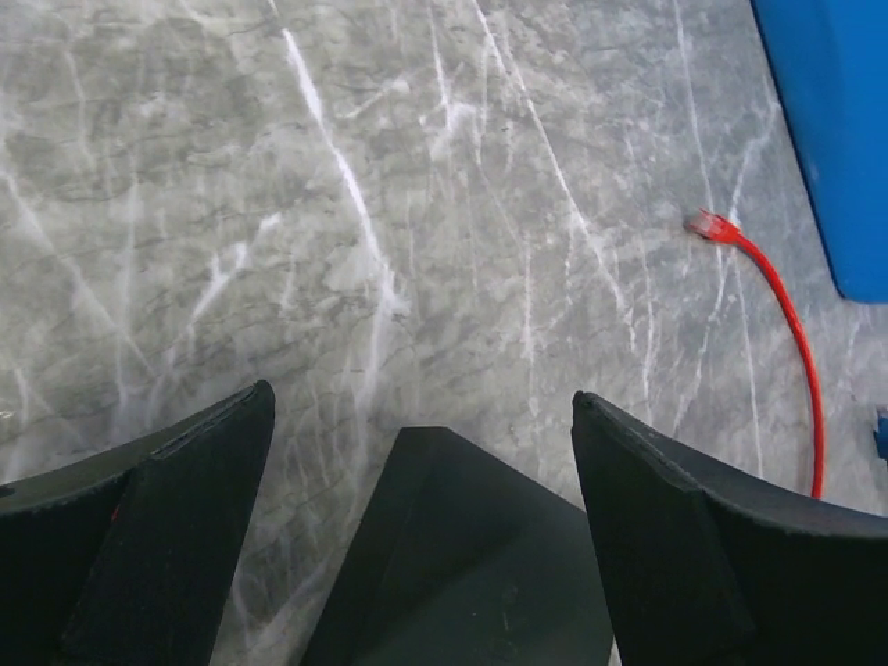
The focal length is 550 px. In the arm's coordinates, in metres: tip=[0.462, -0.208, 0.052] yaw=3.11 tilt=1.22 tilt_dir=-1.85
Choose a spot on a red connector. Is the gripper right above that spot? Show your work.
Red connector: at (708, 225)
Where the gripper would land: (364, 412)
Gap right in the image ≈ 0.195 m
Gap up in the image ≈ 0.117 m
Image right, in the arm's axes = (cos(yaw), sin(yaw)) = (cos(3.11), sin(3.11)) = (-1.000, 0.032)
Image up, in the arm's axes = (-sin(yaw), cos(yaw)) = (-0.032, -1.000)
Move = gap right * image right + gap up * image up = 0.195 * (-1.000, 0.032) + 0.117 * (-0.032, -1.000) = (-0.199, -0.111) m
Target = tip + move = (0.462, -0.208) + (-0.199, -0.111) = (0.263, -0.319) m
Distance to move = sqrt((-0.199)^2 + (-0.111)^2) = 0.228 m
Lined up (within 0.02 m)? 0.228 >= 0.02, so no
